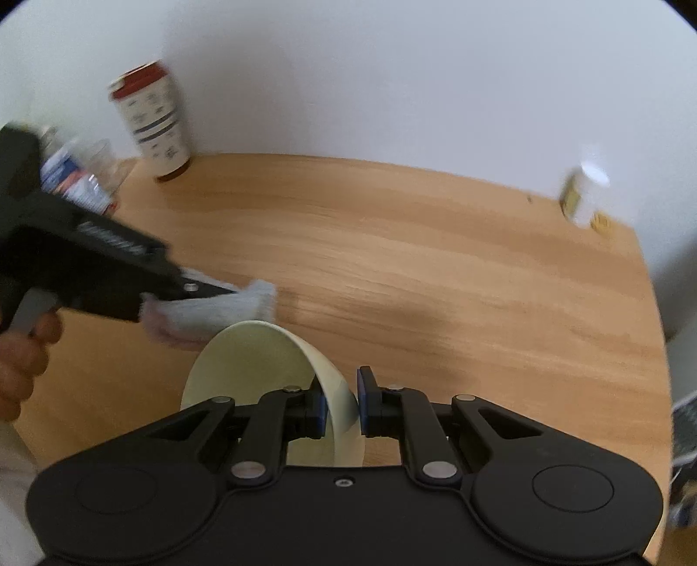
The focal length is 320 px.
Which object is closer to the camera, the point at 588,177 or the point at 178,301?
the point at 178,301

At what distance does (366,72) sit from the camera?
291 millimetres

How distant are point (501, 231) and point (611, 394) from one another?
18.8 centimetres

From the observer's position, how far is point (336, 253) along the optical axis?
0.290m

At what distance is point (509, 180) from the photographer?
1.104ft

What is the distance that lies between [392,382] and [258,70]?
38.4 centimetres

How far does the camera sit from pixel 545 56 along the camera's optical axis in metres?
0.204

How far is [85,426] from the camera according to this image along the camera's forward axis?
20.1cm

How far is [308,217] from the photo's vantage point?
322 millimetres

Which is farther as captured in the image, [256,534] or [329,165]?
[329,165]

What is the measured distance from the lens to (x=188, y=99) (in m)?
0.370

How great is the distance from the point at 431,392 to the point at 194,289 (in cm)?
16.3

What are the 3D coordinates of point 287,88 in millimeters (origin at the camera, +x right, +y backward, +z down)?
(-75, -332, -264)

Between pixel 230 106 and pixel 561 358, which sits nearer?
pixel 561 358

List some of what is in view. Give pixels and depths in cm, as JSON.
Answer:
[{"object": "cloth", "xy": [217, 310], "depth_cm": 16.4}, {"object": "pale yellow bowl", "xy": [258, 362], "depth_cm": 16.1}, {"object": "red lid", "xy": [141, 80], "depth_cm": 27.8}, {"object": "small white bottle", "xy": [580, 190], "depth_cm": 27.3}, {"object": "wooden table", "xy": [436, 278], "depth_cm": 26.8}]

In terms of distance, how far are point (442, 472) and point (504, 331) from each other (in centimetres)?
20.8

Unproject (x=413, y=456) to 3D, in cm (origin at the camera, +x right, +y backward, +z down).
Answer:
(1.4, -6.3, 3.2)

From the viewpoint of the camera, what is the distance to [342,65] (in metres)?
0.292
